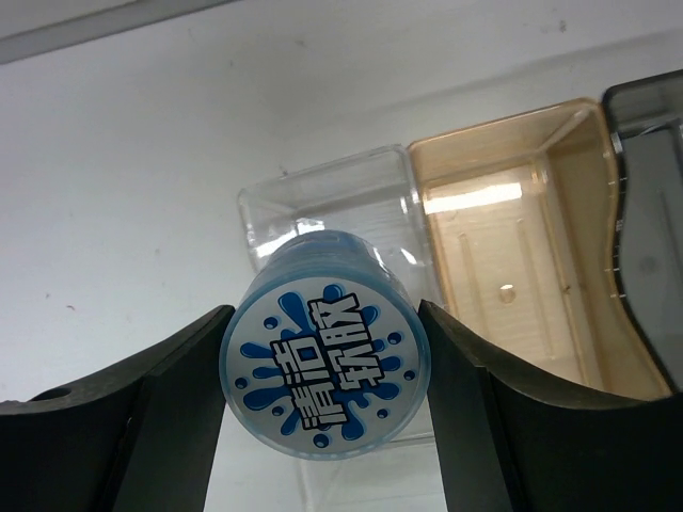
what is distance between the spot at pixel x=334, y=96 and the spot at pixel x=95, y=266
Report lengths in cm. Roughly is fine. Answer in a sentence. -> I get 19 cm.
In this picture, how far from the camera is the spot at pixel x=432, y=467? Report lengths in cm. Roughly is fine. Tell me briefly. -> Maybe 24 cm.
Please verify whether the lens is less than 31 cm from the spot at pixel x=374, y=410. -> yes
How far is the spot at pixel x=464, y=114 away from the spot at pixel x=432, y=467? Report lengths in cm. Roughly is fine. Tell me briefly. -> Just about 20 cm.
